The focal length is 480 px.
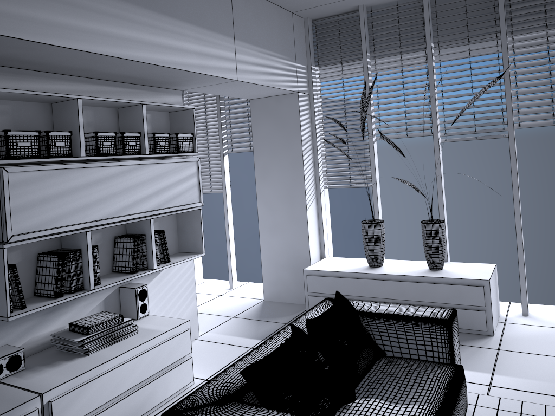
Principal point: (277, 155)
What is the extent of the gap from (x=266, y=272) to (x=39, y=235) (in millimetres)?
2930

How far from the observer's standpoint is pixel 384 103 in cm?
492

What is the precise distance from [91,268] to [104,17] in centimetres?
155

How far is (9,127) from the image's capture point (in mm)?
2892

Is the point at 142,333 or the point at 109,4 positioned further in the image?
the point at 142,333

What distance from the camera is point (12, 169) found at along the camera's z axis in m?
2.58

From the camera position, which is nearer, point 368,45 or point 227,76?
point 227,76

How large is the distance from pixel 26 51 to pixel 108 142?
795 millimetres

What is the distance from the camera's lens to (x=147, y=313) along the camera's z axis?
3.53 m

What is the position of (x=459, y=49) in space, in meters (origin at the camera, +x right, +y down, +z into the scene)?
(1.92, -1.11, 5.05)

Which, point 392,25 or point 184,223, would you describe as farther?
point 392,25

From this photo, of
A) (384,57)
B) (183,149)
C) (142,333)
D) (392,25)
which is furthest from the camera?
(384,57)

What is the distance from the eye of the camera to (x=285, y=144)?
5.06 metres

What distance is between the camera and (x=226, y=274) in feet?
38.8

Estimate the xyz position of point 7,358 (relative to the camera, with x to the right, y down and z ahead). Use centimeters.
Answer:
(-148, 112, 262)

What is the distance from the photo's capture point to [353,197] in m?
16.6

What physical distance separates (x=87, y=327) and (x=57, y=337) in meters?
0.22

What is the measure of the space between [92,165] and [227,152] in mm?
2938

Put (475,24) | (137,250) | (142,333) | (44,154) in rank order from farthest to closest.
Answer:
1. (475,24)
2. (137,250)
3. (142,333)
4. (44,154)

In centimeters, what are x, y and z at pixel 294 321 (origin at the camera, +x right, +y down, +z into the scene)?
(10, 101, 290)

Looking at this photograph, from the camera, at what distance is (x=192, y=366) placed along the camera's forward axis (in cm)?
333

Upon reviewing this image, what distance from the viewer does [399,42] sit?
4.82m

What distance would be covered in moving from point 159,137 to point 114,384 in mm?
1697
